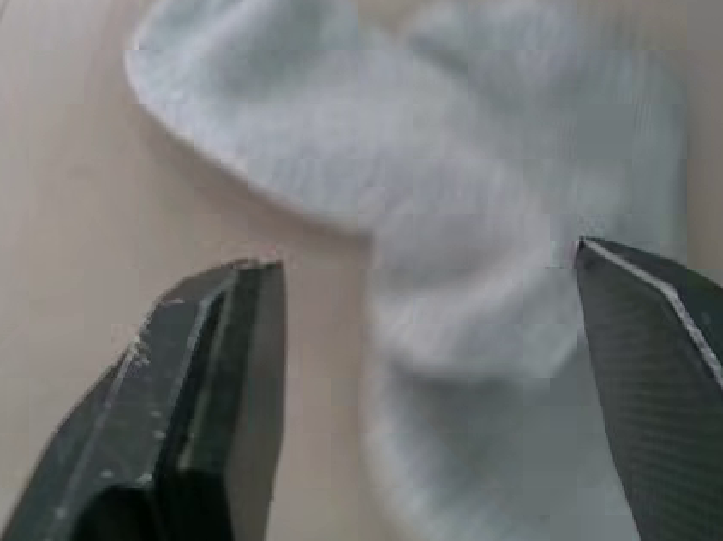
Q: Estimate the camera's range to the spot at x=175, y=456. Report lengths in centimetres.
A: 5.8 centimetres or so.
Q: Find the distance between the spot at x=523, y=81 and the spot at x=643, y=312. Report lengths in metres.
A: roughly 0.141 metres
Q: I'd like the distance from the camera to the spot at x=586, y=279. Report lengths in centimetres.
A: 9.7 centimetres.
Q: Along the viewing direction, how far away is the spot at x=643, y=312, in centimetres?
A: Roughly 7.7 centimetres from the viewpoint.
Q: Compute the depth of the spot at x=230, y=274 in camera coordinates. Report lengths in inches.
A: Approximately 3.1 inches.
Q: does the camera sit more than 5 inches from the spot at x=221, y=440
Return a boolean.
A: false
